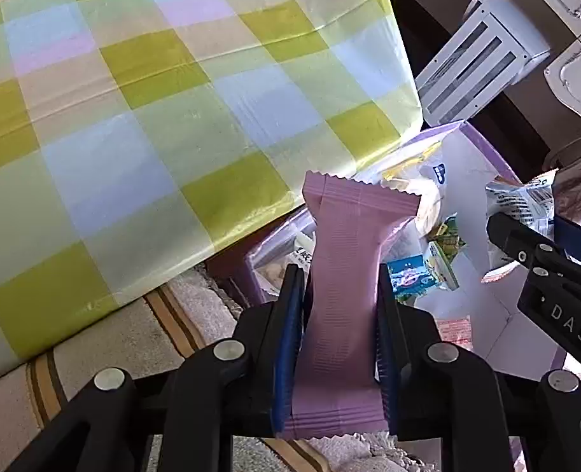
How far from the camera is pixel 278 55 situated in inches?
10.33

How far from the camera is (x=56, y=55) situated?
0.192 m

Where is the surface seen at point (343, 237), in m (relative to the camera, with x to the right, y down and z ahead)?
(0.016, 0.001, 0.119)

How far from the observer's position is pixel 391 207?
12.6 centimetres

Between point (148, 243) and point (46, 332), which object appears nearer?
point (46, 332)

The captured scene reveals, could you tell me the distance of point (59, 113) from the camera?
182 mm

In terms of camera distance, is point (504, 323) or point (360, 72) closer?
point (360, 72)

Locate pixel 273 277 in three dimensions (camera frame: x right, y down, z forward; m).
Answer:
(-0.014, 0.034, 0.321)

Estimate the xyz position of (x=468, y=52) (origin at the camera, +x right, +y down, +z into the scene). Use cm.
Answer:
(53.5, -54.8, 100.4)

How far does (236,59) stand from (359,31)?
0.110m

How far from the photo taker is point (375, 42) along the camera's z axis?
0.284m

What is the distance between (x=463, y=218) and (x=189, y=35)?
1.174 ft

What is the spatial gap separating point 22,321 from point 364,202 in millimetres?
153

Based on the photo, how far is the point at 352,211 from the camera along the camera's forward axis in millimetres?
124

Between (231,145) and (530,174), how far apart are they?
5.607 ft

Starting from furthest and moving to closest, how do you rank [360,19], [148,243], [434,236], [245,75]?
[434,236]
[360,19]
[245,75]
[148,243]

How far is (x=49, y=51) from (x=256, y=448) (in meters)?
0.238

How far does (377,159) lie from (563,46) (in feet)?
4.181

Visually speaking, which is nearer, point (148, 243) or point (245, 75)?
point (148, 243)

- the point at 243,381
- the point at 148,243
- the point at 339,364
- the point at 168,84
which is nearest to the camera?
the point at 243,381

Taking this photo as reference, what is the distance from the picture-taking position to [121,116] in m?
0.197

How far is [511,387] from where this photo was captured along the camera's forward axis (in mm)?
70

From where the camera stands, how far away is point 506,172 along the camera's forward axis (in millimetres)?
375
